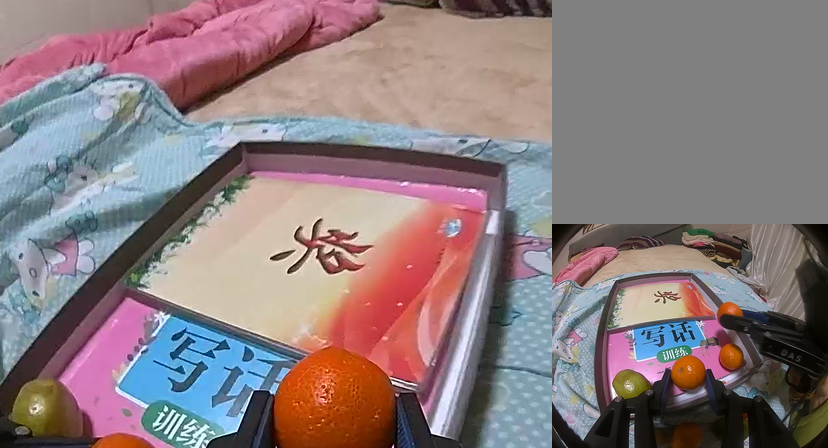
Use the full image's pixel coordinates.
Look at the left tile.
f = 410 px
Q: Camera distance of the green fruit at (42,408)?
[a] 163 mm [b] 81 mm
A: a
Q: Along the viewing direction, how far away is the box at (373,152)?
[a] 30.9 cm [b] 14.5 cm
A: a
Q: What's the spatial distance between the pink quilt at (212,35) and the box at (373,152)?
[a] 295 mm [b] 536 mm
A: b
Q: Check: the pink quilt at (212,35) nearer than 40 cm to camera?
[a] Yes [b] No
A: b
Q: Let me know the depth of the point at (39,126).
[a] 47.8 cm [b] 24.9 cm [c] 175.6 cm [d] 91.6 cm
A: a
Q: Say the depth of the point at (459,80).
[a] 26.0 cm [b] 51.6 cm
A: b
